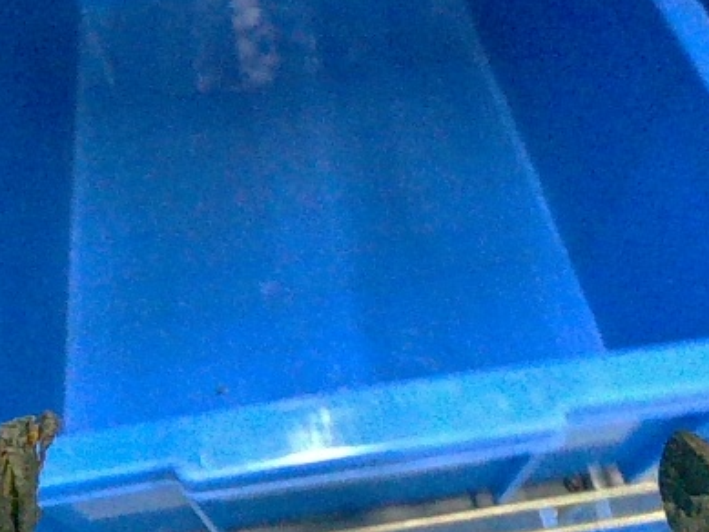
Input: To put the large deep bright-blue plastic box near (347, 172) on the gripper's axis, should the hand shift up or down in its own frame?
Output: down
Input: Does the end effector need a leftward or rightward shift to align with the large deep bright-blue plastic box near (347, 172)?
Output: right
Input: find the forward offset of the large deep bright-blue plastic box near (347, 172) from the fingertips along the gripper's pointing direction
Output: 39.0cm
